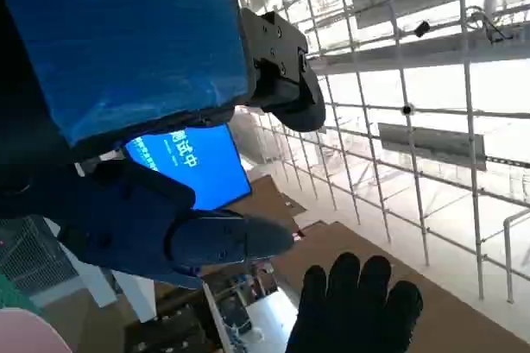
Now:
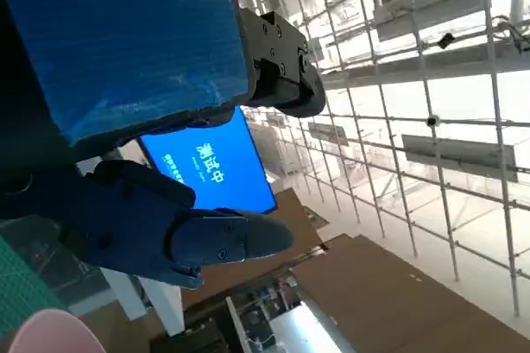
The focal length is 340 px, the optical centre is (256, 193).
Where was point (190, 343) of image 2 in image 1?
[166, 329]
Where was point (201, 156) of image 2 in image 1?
[174, 139]
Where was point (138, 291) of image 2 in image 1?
[108, 278]
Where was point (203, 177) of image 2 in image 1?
[175, 161]
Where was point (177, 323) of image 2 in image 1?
[149, 309]
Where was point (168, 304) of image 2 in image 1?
[139, 290]
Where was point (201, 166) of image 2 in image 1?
[173, 149]
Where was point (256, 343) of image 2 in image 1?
[233, 329]
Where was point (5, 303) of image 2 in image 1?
out of view
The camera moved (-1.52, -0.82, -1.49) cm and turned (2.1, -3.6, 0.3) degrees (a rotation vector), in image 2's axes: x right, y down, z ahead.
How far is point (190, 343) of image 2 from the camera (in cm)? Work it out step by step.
In image 1: (166, 329)
Lens distortion: small
Corrected for the turn = (166, 329) rotated by (-2.1, 3.6, -0.3) degrees = (188, 342)
Disparity in x = 188 - 190 = -2 px, too small to triangulate
Depth by eye: about 273.4 cm
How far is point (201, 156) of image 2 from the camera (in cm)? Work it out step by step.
In image 1: (174, 139)
Lens distortion: small
Corrected for the turn = (174, 139) rotated by (-2.1, 3.6, -0.3) degrees = (196, 153)
Disparity in x = 196 - 201 = -5 px, too small to triangulate
Depth by eye: about 106.7 cm
